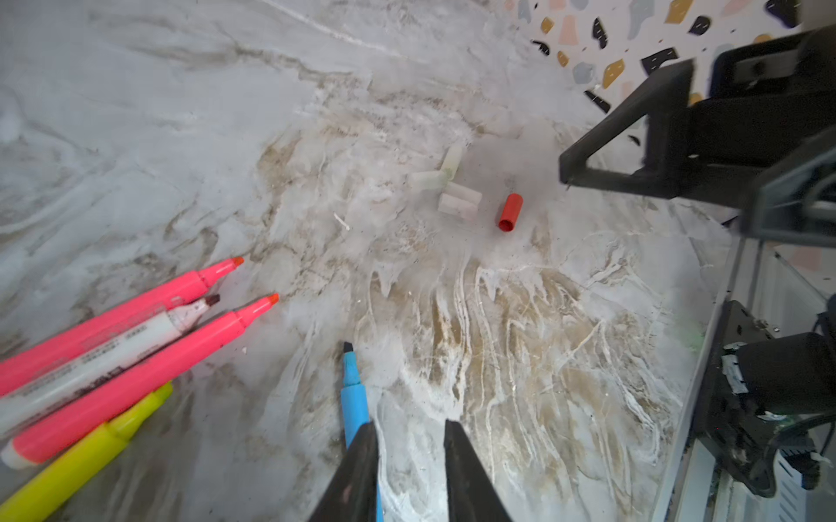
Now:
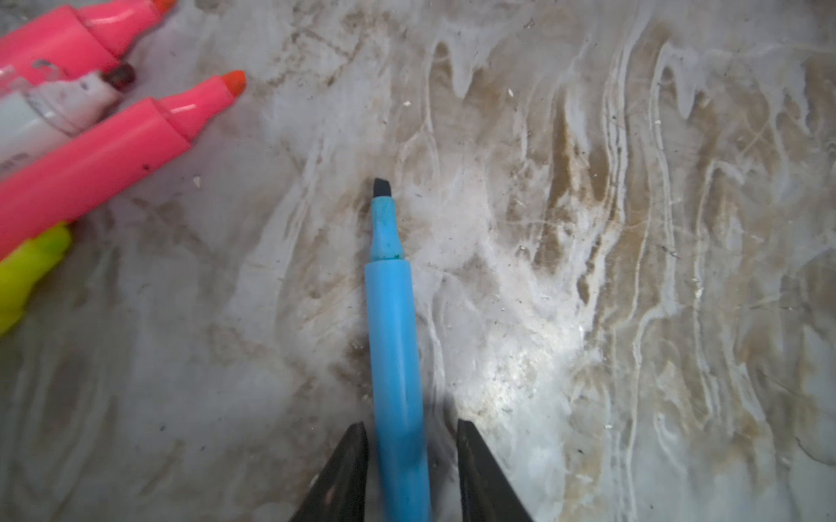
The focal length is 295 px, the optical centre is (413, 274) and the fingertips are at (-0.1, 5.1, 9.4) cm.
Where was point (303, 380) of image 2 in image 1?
[303, 465]
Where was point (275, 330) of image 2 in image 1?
[286, 435]
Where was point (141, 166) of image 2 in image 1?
[219, 345]
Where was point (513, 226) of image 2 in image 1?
[416, 360]
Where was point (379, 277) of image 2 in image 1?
[350, 395]
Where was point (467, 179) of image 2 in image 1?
[391, 337]
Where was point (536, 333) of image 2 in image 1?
[434, 419]
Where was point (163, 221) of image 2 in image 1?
[222, 374]
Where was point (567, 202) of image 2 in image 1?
[442, 345]
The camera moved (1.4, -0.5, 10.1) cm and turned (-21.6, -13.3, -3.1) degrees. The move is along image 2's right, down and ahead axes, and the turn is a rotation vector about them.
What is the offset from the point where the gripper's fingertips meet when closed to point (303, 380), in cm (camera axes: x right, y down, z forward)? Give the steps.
In image 1: (303, 465)
Lens distortion: small
Corrected for the turn = (303, 465) rotated by (21.6, 13.3, 3.1) degrees = (381, 324)
Disparity in x = 381 - 303 = 78 px
Pixels from centre = 381 - 413 = -32 px
Depth = (focal length * move right - pixels from centre * move ahead) / disparity = (295 * 1.4 - (-32) * 10.1) / 78 = (413 - (-323.2)) / 78 = 736.2 / 78 = 9.4 cm
Right of the camera: about -3.5 cm
Down from the camera: about 3.2 cm
Offset = (right, down, depth) - fingertips = (-3.5, 3.2, 9.4) - (-0.1, 5.1, 9.4) = (-3.4, -1.9, 0.0) cm
If I closed now, would that point be between the fingertips? maybe
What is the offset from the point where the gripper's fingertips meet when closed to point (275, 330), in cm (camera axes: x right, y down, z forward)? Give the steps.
In image 1: (286, 435)
Lens distortion: small
Corrected for the turn = (286, 435) rotated by (21.6, 13.3, 3.1) degrees = (366, 300)
Disparity in x = 366 - 275 = 91 px
Pixels from centre = 366 - 413 = -47 px
Depth = (focal length * move right - pixels from centre * move ahead) / disparity = (295 * 1.4 - (-47) * 10.1) / 91 = (413 - (-474.7)) / 91 = 887.7 / 91 = 9.8 cm
Right of the camera: about -4.6 cm
Down from the camera: about 1.7 cm
Offset = (right, down, depth) - fingertips = (-4.6, 1.7, 9.8) - (-0.1, 5.1, 9.4) = (-4.5, -3.4, 0.4) cm
If I closed now, would that point be between the fingertips? no
